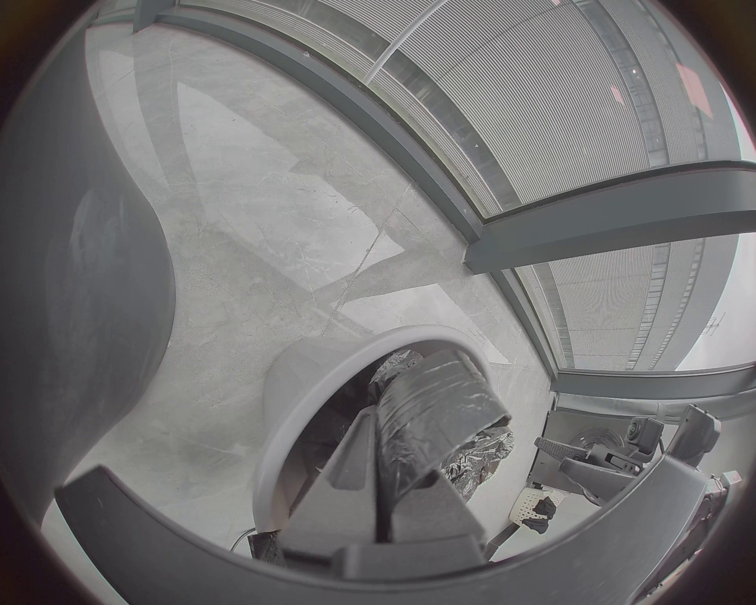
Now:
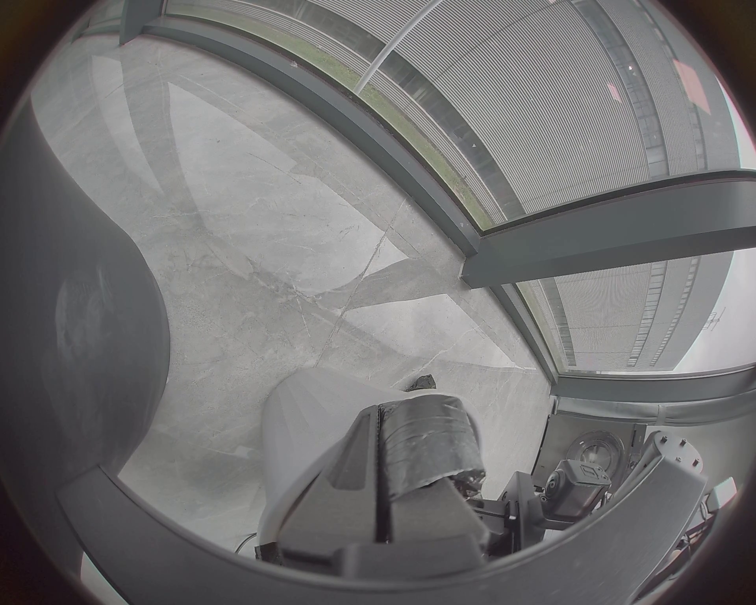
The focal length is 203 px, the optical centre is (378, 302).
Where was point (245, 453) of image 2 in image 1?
[244, 425]
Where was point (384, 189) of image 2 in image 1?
[390, 173]
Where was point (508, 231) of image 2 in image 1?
[511, 218]
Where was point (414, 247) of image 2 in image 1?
[419, 230]
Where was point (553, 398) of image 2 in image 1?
[553, 395]
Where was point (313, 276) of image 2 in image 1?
[321, 248]
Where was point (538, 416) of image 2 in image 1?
[538, 412]
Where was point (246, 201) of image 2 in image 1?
[259, 174]
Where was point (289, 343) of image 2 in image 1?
[295, 311]
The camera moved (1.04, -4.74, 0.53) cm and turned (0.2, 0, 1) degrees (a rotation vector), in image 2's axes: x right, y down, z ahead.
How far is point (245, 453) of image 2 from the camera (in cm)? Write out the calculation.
Match in image 1: (244, 425)
Lens distortion: too large to triangulate
Depth ≈ 24.0 cm
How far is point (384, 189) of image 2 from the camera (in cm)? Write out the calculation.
Match in image 1: (390, 173)
Lens distortion: too large to triangulate
Depth ≈ 43.9 cm
